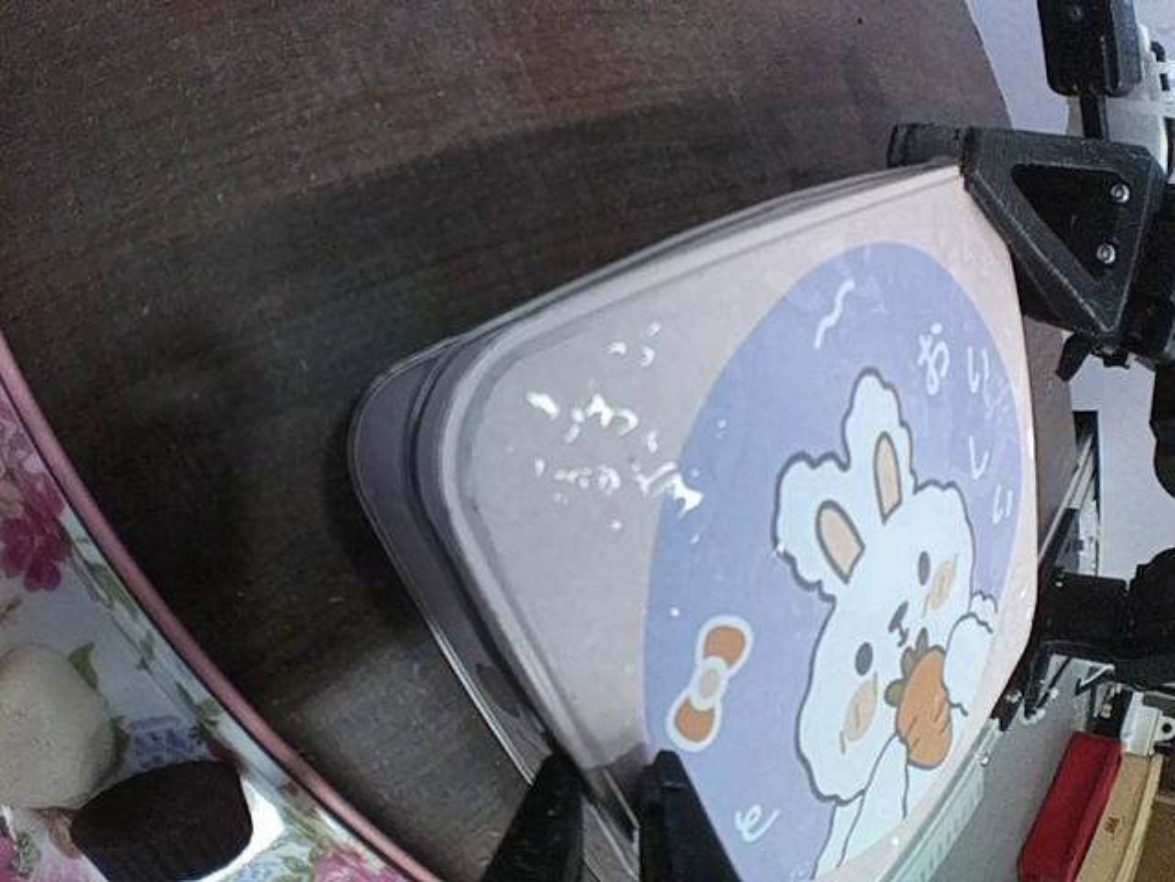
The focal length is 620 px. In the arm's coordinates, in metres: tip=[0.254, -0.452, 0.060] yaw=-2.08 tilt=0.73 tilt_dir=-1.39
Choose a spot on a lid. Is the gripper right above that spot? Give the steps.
Lid: at (737, 476)
Where the gripper would land: (610, 779)
Gap right in the picture: about 0.022 m
Gap up in the picture: about 0.050 m
Picture right, in the arm's axes = (cos(yaw), sin(yaw)) = (cos(-2.08), sin(-2.08)) = (-0.487, -0.873)
Picture up, in the arm's axes = (-sin(yaw), cos(yaw)) = (0.873, -0.487)
Move = gap right * picture right + gap up * picture up = 0.022 * (-0.487, -0.873) + 0.050 * (0.873, -0.487) = (0.033, -0.044) m
Goal = tip + move = (0.254, -0.452) + (0.033, -0.044) = (0.287, -0.496) m
Length of the move = sqrt(0.033^2 + (-0.044)^2) = 0.055 m
Lined up (within 0.02 m)? 0.055 >= 0.02, so no
